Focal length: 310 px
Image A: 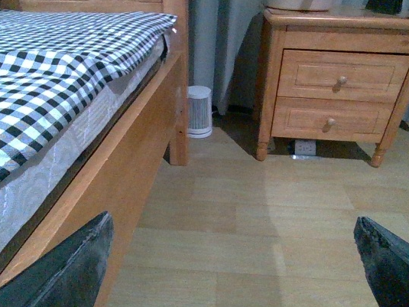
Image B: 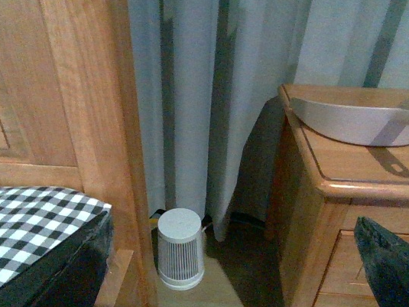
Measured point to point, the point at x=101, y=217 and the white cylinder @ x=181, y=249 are 69.9 centimetres apart.
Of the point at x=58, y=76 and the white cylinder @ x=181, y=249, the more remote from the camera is the white cylinder @ x=181, y=249.
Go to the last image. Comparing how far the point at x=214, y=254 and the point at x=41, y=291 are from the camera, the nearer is the point at x=41, y=291.
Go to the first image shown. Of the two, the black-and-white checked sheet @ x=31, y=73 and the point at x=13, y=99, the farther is the black-and-white checked sheet @ x=31, y=73.
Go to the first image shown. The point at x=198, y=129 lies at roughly 125.8 centimetres from the camera.
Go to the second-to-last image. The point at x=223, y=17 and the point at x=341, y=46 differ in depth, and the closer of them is the point at x=341, y=46.
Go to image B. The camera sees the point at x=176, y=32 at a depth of 66.7 centimetres.
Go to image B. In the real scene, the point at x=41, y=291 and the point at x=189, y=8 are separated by 65.6 centimetres, point to point.
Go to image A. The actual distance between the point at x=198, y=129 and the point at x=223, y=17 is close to 46.0 centimetres.
